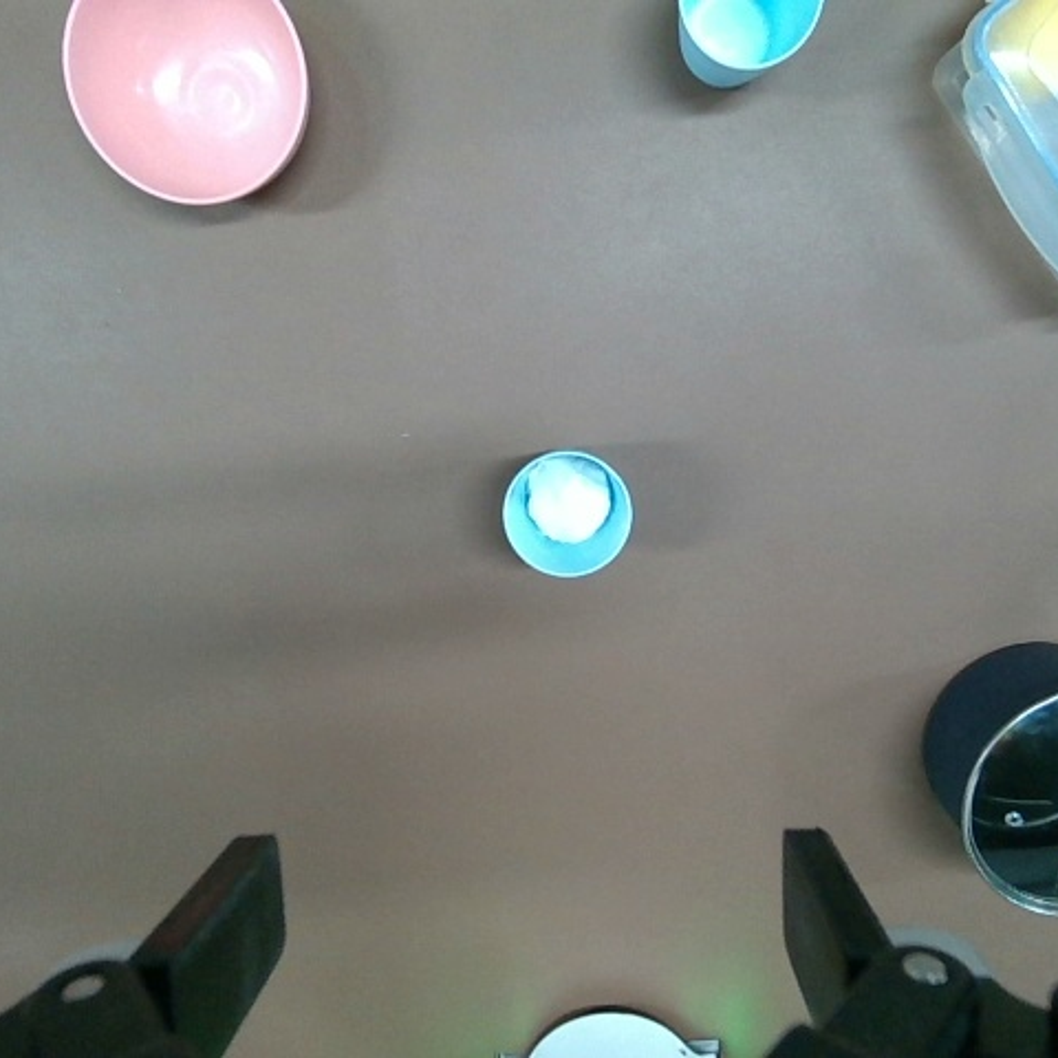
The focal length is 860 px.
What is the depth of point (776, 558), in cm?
60.4
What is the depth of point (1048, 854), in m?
0.605
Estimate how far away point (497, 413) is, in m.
0.576
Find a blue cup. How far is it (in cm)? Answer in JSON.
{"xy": [730, 38], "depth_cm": 51.8}
